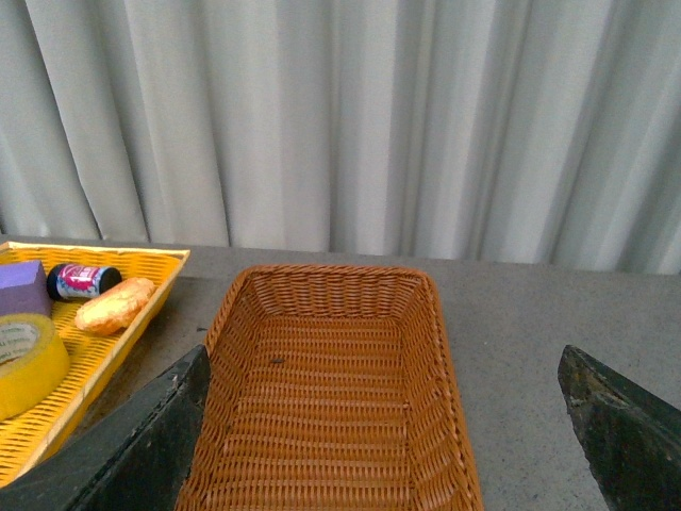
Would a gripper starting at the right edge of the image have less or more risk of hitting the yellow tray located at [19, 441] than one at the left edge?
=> less
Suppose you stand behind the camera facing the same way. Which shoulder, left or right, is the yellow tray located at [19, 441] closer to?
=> left
